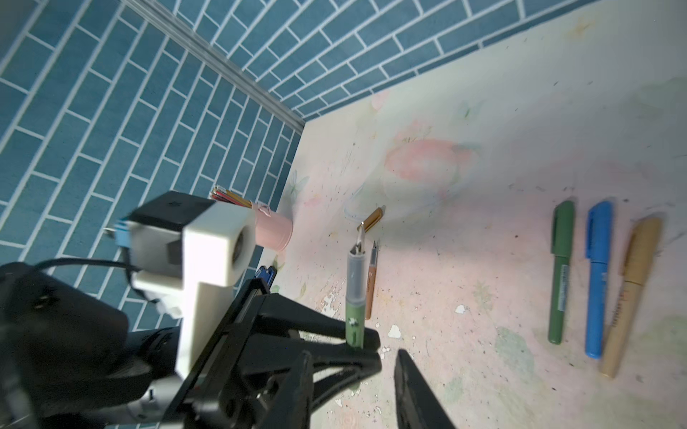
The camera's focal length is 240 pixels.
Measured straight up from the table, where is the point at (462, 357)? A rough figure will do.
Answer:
0.00 m
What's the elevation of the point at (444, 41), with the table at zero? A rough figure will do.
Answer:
0.03 m
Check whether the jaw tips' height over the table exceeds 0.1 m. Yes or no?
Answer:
yes
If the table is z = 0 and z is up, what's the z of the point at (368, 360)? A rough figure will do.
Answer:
0.20 m
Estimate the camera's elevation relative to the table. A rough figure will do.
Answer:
0.33 m
